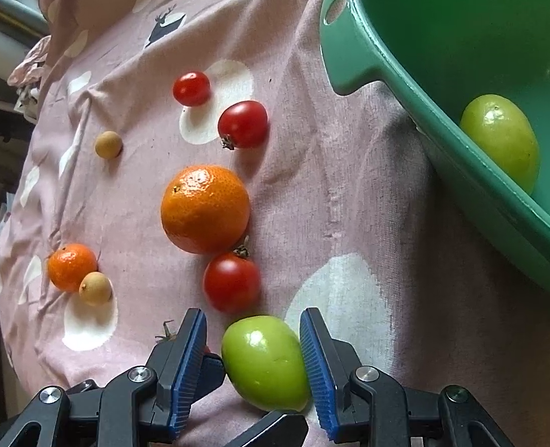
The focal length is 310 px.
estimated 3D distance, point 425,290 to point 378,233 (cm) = 2.7
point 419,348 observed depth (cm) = 9.2
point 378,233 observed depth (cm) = 10.1
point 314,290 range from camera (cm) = 13.2
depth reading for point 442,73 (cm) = 12.4
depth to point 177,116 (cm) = 23.3
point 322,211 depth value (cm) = 13.9
